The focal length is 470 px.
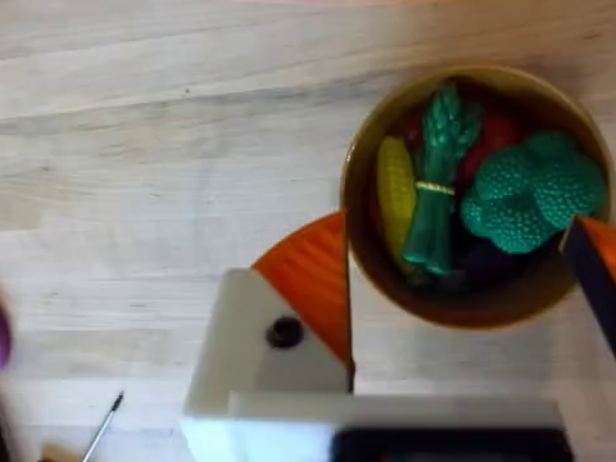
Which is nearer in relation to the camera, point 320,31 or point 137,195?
point 320,31

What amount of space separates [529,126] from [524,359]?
0.540 ft

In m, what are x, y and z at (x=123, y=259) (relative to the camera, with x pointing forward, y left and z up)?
(0.402, 0.153, -0.024)

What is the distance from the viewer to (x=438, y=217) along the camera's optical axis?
0.271m

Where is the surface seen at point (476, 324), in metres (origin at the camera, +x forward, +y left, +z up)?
(0.254, -0.094, -0.052)

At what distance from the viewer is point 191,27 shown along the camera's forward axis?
37.1cm

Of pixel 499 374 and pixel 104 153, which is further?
pixel 104 153

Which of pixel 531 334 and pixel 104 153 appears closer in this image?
pixel 531 334

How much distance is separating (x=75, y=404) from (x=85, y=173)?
20.1cm

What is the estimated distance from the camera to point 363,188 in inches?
11.38

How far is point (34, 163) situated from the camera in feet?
1.383

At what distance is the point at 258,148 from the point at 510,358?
243 millimetres

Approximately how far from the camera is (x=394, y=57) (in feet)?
1.074

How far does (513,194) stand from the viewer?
23.1 centimetres

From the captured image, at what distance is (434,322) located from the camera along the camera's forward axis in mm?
261

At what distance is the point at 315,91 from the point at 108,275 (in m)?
0.230

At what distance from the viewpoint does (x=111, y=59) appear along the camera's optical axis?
1.290ft

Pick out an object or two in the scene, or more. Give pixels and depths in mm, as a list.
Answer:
- yellow bucket [371, 244]: 291 mm
- corn [394, 193]: 286 mm
- toy asparagus [435, 180]: 272 mm
- toy broccoli [533, 193]: 225 mm
